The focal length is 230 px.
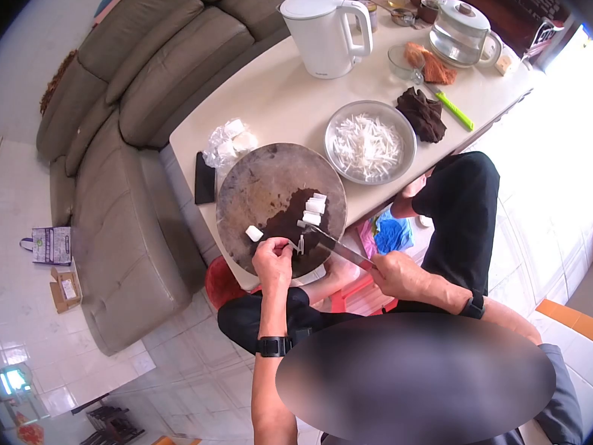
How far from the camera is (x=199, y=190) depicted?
61.8 cm

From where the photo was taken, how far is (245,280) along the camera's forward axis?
55.8cm

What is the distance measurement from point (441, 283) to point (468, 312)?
0.066 m

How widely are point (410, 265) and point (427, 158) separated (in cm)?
27.3

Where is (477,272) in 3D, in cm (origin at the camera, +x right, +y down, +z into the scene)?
(32.5, 8.4, 31.4)

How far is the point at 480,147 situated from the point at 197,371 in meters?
2.077

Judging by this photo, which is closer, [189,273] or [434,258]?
[434,258]

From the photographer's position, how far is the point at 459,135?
1.430 ft

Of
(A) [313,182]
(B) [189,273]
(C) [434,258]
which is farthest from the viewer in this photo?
(B) [189,273]

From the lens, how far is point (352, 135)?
501 millimetres

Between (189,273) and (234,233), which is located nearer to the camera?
(234,233)

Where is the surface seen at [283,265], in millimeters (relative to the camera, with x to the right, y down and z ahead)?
(-23, 77, 414)

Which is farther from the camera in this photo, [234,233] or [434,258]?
[234,233]

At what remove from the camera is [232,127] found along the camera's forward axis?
529mm

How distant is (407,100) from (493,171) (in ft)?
0.863

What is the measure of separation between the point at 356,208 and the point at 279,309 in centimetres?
28.4

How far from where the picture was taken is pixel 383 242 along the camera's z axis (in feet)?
2.966

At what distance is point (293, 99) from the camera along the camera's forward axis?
0.564m

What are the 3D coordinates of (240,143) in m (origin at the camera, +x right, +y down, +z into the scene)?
(-0.139, -0.198, 0.545)

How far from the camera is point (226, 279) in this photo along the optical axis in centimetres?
90.5

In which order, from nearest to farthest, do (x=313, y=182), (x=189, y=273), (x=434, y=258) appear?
(x=434, y=258), (x=313, y=182), (x=189, y=273)

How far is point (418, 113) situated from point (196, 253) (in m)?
1.127

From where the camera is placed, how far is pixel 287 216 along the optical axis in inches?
19.94
